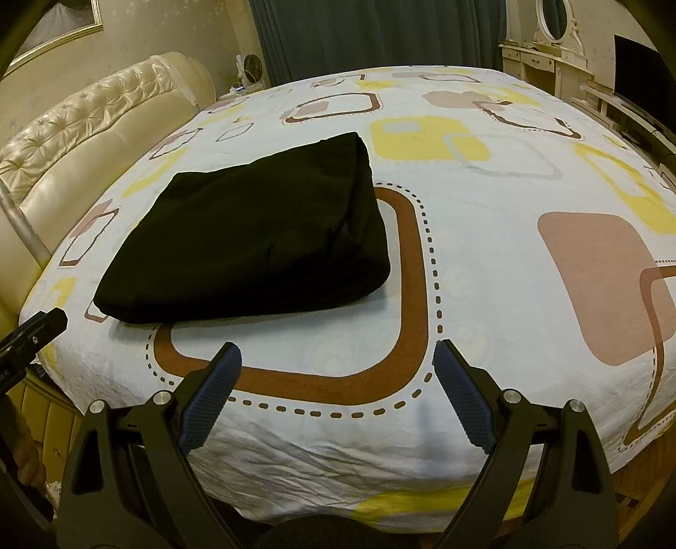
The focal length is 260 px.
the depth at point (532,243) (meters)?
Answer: 0.188 meters
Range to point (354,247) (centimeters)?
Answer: 16.0 centimeters
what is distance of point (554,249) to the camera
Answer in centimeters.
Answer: 17.8 centimeters
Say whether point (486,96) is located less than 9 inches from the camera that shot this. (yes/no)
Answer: no
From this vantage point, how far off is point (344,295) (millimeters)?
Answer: 180 millimeters
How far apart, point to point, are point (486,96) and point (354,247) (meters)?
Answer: 0.737 meters
